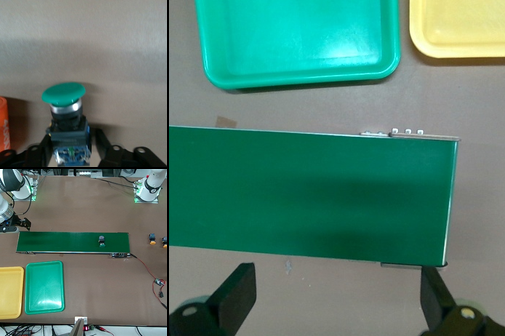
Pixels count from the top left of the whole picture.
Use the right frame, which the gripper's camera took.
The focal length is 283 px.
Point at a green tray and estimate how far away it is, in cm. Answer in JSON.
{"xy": [299, 38], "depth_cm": 37.0}
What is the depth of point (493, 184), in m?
0.386
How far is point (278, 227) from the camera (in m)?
0.335
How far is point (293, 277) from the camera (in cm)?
42.2
